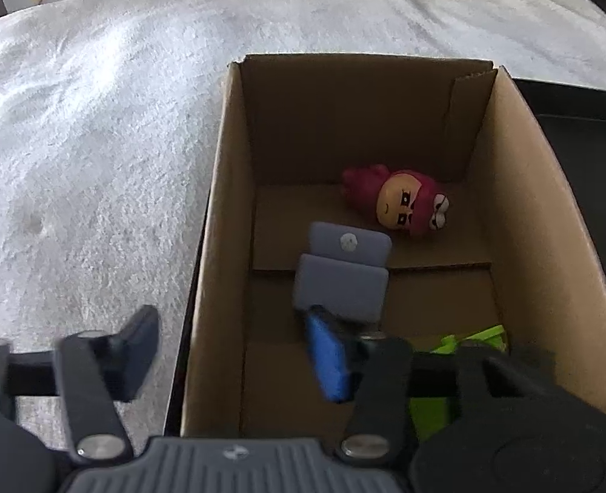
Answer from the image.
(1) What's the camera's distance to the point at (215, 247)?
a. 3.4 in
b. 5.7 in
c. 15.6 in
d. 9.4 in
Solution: b.
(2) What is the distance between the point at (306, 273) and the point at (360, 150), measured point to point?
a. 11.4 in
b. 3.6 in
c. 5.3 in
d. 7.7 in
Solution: b.
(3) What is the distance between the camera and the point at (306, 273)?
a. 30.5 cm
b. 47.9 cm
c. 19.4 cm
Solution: c.
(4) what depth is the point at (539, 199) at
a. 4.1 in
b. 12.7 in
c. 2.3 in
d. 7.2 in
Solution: d.
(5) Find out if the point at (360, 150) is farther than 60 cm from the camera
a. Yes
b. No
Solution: b.
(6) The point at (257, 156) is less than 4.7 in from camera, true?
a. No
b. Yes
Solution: a.
